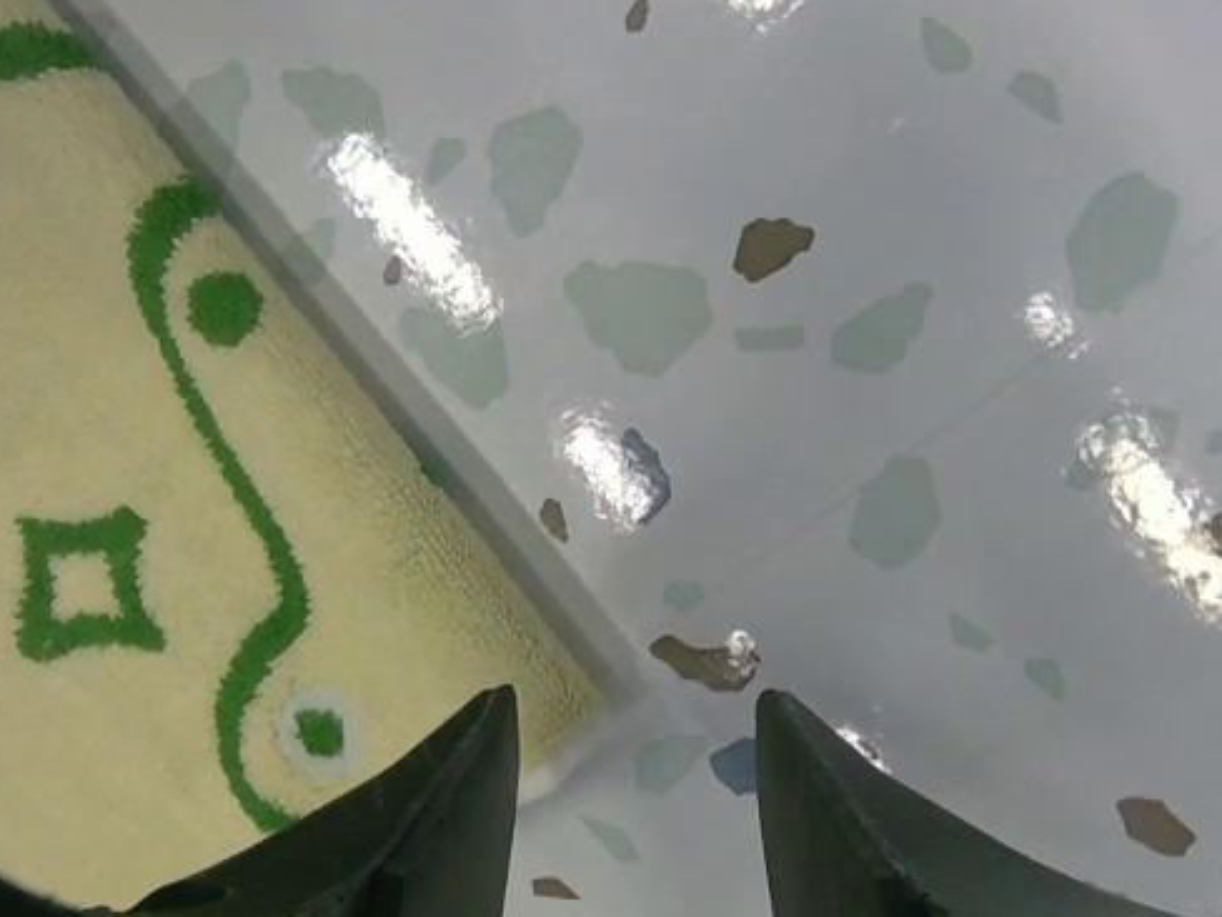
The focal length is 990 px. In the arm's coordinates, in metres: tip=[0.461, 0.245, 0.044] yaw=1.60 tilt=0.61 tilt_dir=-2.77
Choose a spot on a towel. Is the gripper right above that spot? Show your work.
Towel: pixel (154, 592)
Spot straight below the gripper: (673, 645)
Gap right in the image: about -0.105 m
Gap up in the image: about 0.004 m
Image right, in the arm's axes = (cos(yaw), sin(yaw)) = (cos(1.60), sin(1.60)) = (-0.029, 1.000)
Image up, in the arm's axes = (-sin(yaw), cos(yaw)) = (-1.000, -0.029)
Move = gap right * image right + gap up * image up = -0.105 * (-0.029, 1.000) + 0.004 * (-1.000, -0.029) = (-0.001, -0.105) m
Goal = tip + move = (0.461, 0.245) + (-0.001, -0.105) = (0.460, 0.140) m
Distance to move = sqrt((-0.001)^2 + (-0.105)^2) = 0.105 m
Lined up (within 0.02 m)? 0.105 >= 0.02, so no
